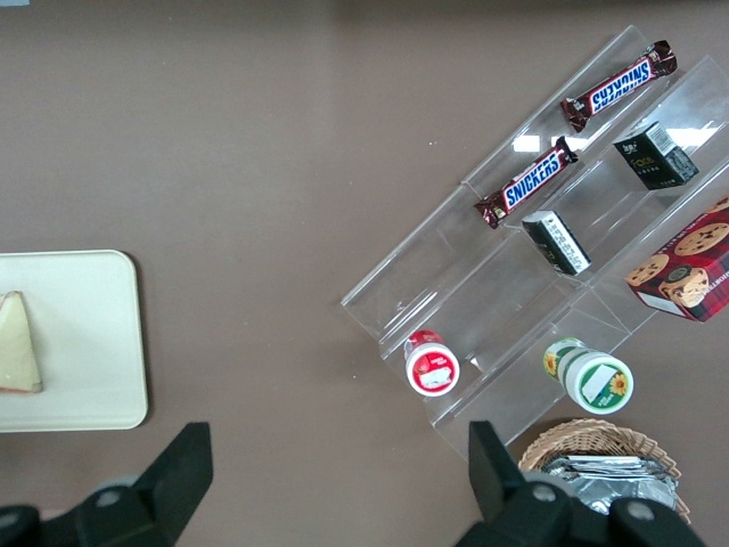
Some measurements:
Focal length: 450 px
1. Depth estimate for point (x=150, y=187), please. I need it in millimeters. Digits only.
610
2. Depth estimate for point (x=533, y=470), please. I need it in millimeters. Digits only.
604
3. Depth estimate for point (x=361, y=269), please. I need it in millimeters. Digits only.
617
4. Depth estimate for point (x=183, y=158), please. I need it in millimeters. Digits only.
605
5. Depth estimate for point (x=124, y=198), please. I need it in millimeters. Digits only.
612
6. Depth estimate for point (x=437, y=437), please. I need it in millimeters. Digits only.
640
